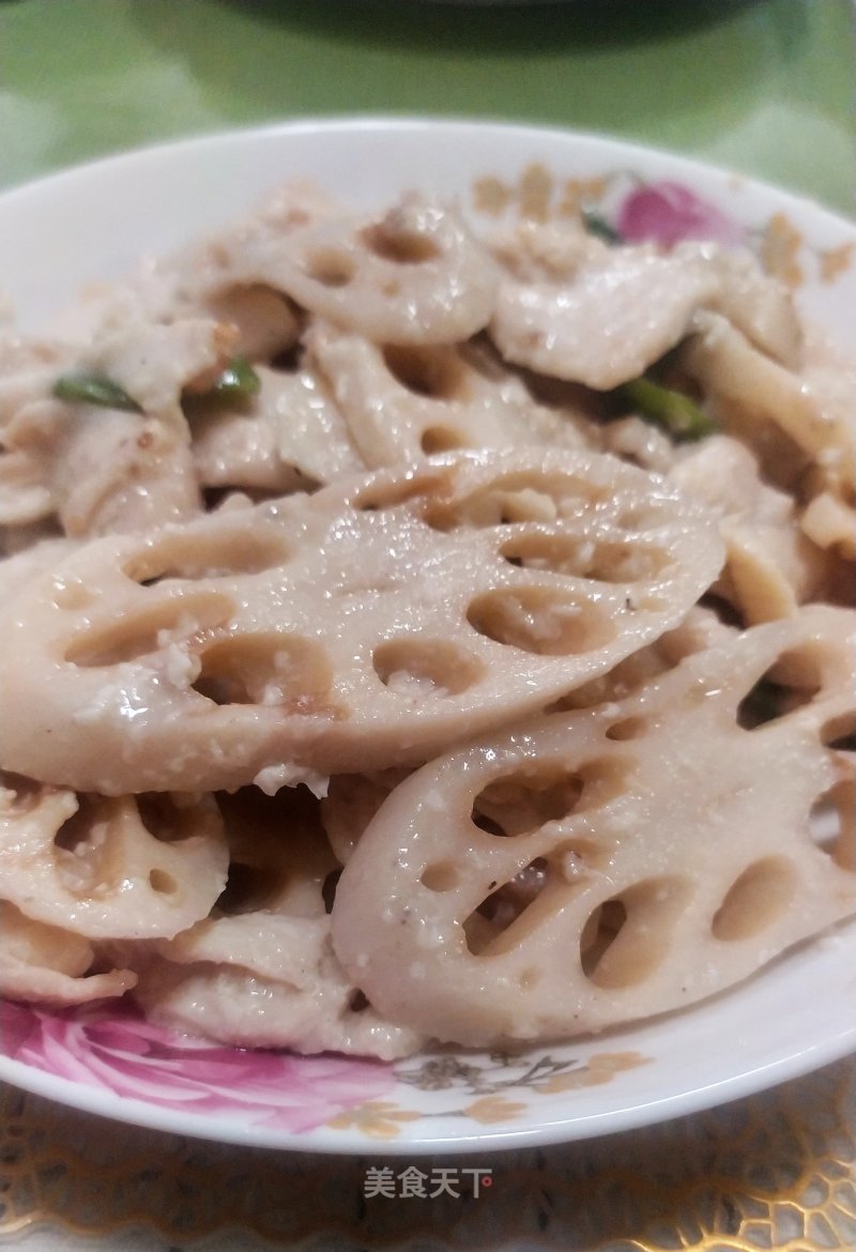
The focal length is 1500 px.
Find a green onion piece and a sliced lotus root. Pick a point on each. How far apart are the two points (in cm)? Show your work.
Green onion piece: pixel (667, 409), depth ≈ 30.4 cm
Sliced lotus root: pixel (368, 270), depth ≈ 29.6 cm
Gap across the image ≈ 6.6 cm
Depth gap = 30.4 - 29.6 = 0.8 cm
Distance = √(gap across the image² + depth gap²) = √(6.6² + 0.8²) = 6.6 cm
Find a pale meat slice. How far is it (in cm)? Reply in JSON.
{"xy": [626, 303], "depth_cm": 30.6}
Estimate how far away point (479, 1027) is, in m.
0.234
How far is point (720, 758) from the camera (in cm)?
24.8
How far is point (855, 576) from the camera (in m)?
0.301
